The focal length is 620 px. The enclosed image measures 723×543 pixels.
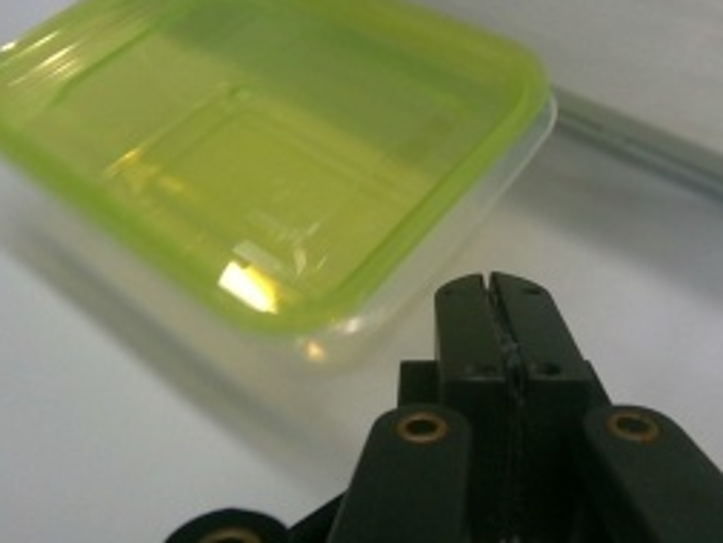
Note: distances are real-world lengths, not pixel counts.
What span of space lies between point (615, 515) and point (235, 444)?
128 mm

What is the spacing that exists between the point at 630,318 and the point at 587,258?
24 mm

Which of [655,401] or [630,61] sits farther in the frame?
[630,61]

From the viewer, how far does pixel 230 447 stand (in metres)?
0.171

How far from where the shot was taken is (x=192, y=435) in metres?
0.174

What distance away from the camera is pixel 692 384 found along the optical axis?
158 mm

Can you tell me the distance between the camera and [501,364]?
0.083 m

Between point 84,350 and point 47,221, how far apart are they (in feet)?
0.194

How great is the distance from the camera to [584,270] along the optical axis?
18.4 cm

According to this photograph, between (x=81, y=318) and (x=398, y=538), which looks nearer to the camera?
(x=398, y=538)

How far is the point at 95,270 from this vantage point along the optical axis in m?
0.215

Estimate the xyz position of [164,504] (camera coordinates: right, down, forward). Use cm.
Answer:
(-5.0, 6.0, 16.5)

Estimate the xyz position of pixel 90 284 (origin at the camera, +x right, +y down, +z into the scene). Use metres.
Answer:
(-0.087, 0.004, 0.212)

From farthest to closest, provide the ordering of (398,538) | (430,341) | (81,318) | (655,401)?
(81,318), (430,341), (655,401), (398,538)

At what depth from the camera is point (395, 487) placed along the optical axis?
6.3cm

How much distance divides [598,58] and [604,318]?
10.0cm

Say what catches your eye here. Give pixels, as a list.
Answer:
- lidded green container [244,132]

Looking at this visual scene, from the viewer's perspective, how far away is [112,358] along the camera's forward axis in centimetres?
19.4
